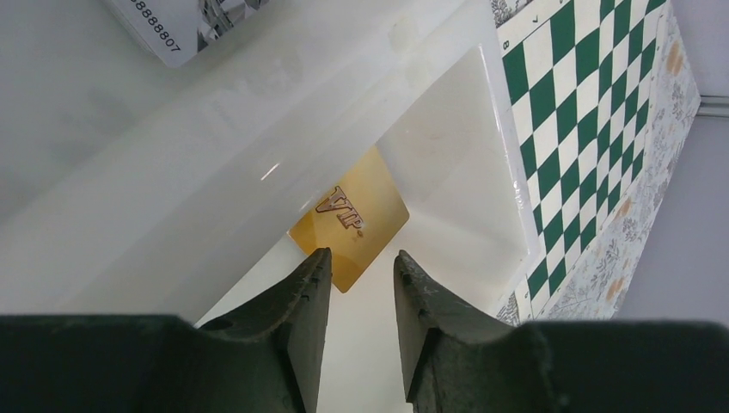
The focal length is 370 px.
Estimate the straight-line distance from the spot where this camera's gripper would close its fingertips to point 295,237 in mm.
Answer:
34

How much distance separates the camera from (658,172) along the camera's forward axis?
58.9cm

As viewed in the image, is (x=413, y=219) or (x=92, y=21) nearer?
(x=92, y=21)

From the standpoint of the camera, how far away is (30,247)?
0.355 feet

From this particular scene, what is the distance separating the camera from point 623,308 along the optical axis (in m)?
0.70

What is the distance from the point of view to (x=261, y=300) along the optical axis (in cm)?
9.0

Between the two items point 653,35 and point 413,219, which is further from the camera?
point 653,35

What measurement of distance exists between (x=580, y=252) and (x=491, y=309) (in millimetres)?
351

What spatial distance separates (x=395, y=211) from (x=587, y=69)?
0.25 m

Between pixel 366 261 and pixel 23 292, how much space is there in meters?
0.13

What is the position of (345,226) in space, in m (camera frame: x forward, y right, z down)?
(0.178, -0.010, 0.008)

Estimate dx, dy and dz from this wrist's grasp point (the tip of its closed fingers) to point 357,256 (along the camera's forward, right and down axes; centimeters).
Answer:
(3.9, -0.2, 0.5)

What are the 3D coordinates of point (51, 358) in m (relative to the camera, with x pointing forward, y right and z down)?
(0.032, -0.027, 0.013)

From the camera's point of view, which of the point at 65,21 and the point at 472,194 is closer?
the point at 65,21

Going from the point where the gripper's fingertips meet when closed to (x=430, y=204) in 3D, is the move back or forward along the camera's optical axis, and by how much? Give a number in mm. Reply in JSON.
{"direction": "forward", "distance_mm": 46}

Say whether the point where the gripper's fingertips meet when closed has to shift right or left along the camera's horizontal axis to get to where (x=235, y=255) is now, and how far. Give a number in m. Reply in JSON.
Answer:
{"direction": "left", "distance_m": 0.026}

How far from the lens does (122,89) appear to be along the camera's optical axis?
0.12m

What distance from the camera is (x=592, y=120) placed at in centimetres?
36.0

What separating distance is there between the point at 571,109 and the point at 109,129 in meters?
0.34

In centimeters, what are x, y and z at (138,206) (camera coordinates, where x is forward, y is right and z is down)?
(12.2, -7.6, -0.1)

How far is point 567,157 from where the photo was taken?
0.35 meters

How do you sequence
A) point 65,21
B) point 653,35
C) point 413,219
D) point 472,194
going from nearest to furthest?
1. point 65,21
2. point 472,194
3. point 413,219
4. point 653,35

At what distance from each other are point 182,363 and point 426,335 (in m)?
0.05

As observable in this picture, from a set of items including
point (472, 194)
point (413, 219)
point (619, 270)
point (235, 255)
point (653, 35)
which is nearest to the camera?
point (235, 255)

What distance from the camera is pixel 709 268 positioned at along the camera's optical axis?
2.045 feet

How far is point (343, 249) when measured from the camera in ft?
0.59

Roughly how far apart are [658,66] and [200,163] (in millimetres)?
542
